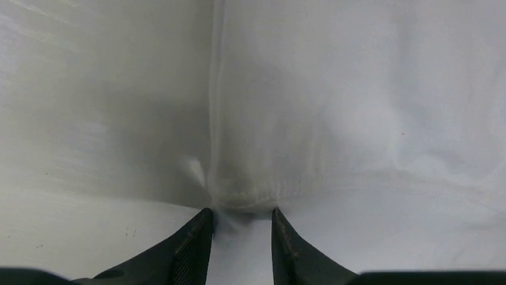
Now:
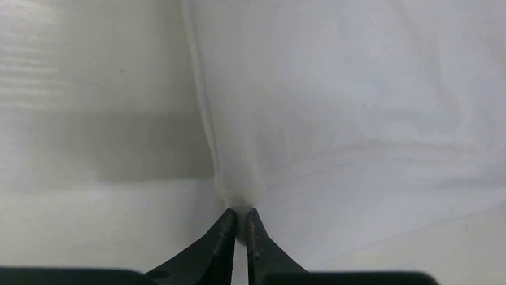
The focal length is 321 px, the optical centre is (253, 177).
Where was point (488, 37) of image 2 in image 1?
out of view
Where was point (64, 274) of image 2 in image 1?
on the gripper
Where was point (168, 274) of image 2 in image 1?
on the gripper
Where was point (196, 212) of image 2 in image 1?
[271, 87]
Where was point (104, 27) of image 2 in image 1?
out of view
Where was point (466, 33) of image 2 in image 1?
out of view
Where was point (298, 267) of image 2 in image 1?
on the gripper
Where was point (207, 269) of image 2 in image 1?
on the gripper
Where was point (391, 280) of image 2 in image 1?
on the gripper
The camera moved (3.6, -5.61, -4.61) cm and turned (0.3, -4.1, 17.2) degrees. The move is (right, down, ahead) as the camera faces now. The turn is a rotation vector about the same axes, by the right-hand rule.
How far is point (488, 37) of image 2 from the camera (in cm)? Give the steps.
In image 1: out of view, so can't triangulate
Estimated depth ≈ 19.6 cm
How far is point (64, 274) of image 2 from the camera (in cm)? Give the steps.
In image 1: it moves with the camera, so can't triangulate
Estimated depth ≈ 3.4 cm
